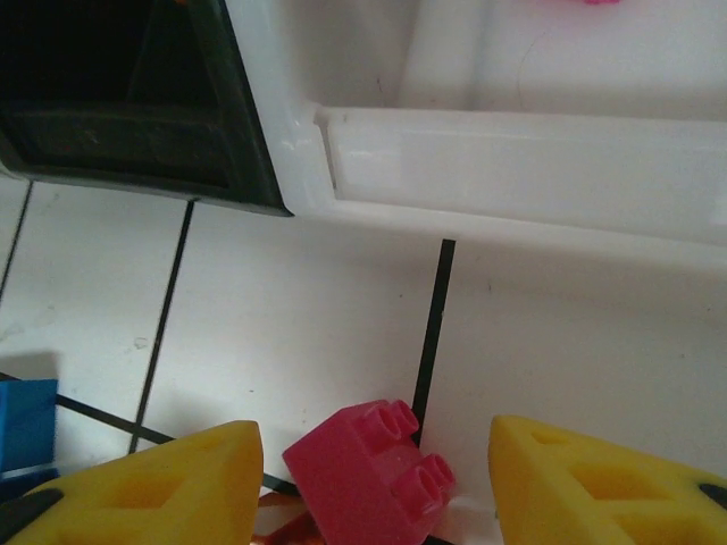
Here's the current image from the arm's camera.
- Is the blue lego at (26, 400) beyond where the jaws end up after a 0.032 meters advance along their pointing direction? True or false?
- True
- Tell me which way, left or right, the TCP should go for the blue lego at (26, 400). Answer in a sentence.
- To reach the blue lego at (26, 400), the hand has to go left.
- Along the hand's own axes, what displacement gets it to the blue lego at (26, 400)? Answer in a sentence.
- The hand-frame displacement from the fingertips to the blue lego at (26, 400) is 0.130 meters left, 0.044 meters down and 0.061 meters forward.
